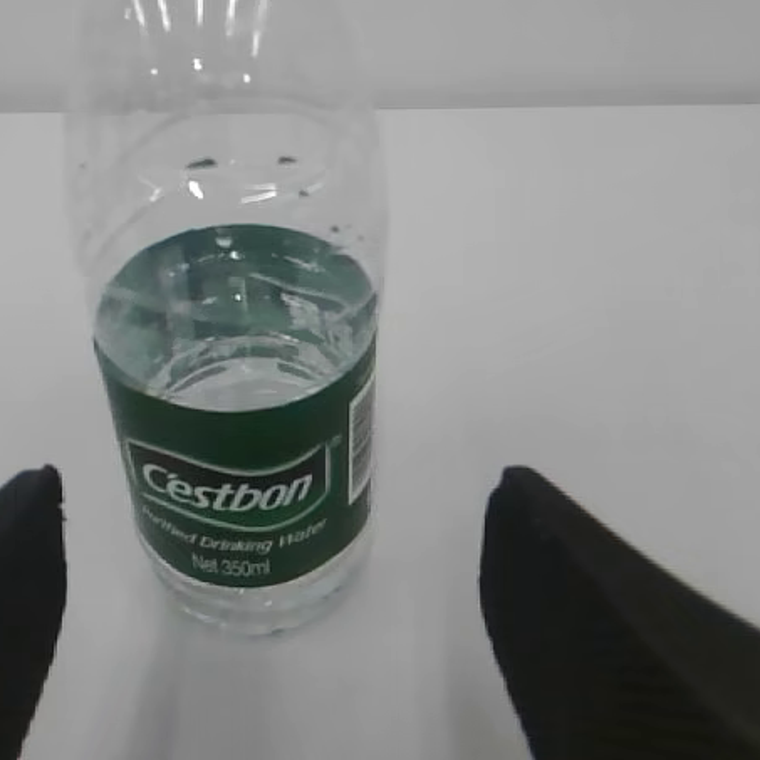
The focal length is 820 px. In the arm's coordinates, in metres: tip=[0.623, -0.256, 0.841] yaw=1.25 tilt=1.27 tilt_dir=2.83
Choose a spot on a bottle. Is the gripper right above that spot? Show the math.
Bottle: pixel (232, 458)
Spot straight below the gripper: (282, 737)
Gap right in the picture ≈ -0.006 m
Gap up in the picture ≈ 0.025 m
Picture right, in the arm's axes = (cos(yaw), sin(yaw)) = (cos(1.25), sin(1.25)) = (0.315, 0.949)
Picture up, in the arm's axes = (-sin(yaw), cos(yaw)) = (-0.949, 0.315)
Move = gap right × picture right + gap up × picture up = -0.006 × (0.315, 0.949) + 0.025 × (-0.949, 0.315) = (-0.026, 0.002) m
New position = tip + move = (0.623, -0.256) + (-0.026, 0.002) = (0.597, -0.254) m
Distance to move = √((-0.026)² + 0.002²) = 0.026 m
Lined up (within 0.02 m)? 0.026 ≥ 0.02, so no
